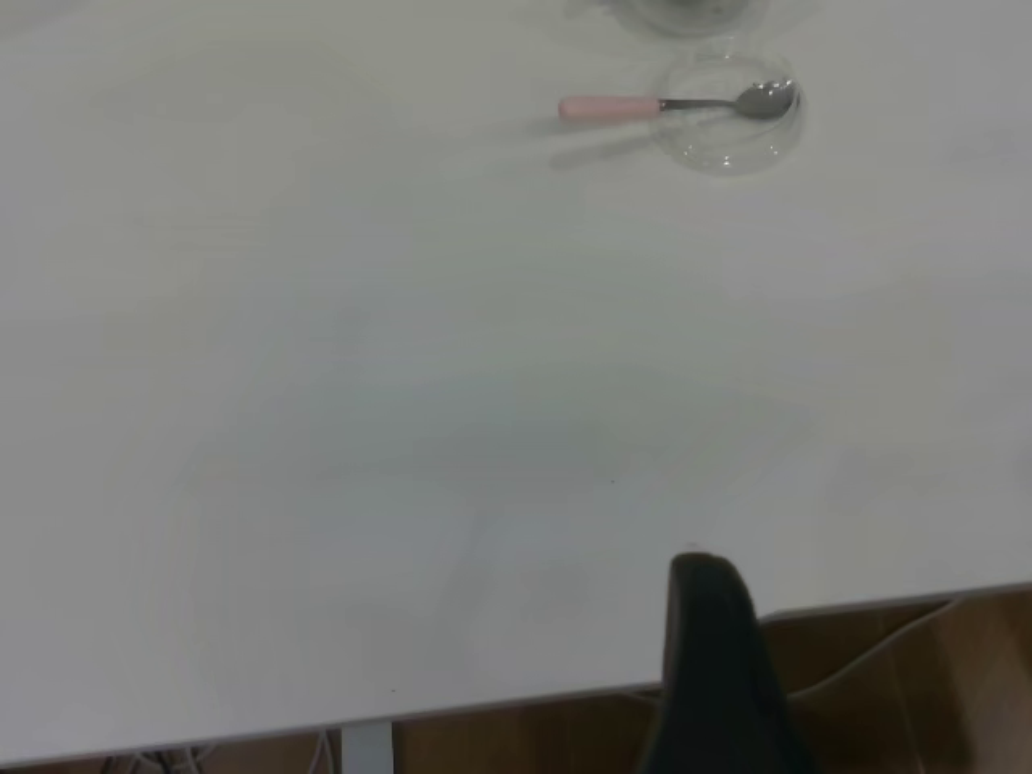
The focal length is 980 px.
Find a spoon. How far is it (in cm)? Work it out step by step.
Position in the image: (765, 100)
Opposite edges: (560, 116), (795, 97)
Span in the image = √((795 - 560)² + (116 - 97)²) = 236 px
Physical span ≈ 13.6 cm
Distance = focal length × physical span / span in the image = 980 × 13.6 / 236 = 56.5 cm
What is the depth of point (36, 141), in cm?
59.3
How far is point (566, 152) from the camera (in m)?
0.57
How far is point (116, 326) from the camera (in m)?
0.54
